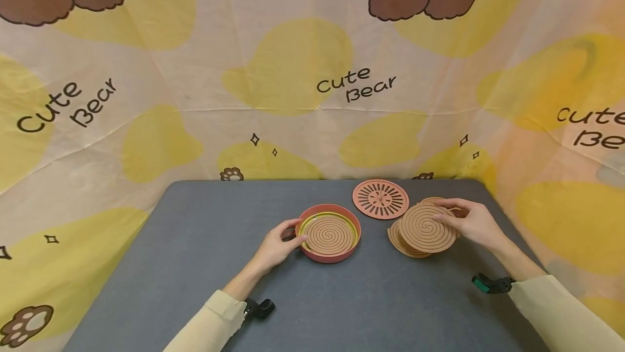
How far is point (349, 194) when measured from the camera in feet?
2.378

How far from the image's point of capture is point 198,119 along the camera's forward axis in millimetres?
614

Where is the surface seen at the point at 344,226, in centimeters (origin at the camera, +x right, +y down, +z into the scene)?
(7.5, 14.8, 60.2)

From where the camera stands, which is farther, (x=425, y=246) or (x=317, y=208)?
(x=317, y=208)

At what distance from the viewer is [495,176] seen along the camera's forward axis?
678mm

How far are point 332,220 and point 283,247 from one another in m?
0.174

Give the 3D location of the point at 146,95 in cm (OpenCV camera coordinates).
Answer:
(-39.2, -20.7, 53.5)

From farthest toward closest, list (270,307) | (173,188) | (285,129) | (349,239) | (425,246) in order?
(173,188)
(285,129)
(349,239)
(425,246)
(270,307)

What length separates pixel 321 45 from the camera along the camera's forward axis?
49.3 cm

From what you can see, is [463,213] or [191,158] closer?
[463,213]

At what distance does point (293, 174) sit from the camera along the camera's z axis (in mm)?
759

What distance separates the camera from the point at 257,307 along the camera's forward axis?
44.5cm

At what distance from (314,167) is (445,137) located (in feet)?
1.313

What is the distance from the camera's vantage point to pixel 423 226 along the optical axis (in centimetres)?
52.4

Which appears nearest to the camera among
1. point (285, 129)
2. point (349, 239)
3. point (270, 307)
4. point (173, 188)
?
point (270, 307)

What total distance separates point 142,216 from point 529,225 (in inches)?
40.95

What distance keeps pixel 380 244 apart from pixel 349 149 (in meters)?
0.308

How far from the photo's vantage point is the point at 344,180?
2.606ft

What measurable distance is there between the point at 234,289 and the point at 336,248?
0.245 meters

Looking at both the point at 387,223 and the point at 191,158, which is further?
the point at 191,158

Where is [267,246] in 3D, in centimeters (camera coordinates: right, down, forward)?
(-10.3, 16.6, 48.6)

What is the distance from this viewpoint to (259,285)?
20.31 inches

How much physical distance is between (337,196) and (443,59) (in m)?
0.461
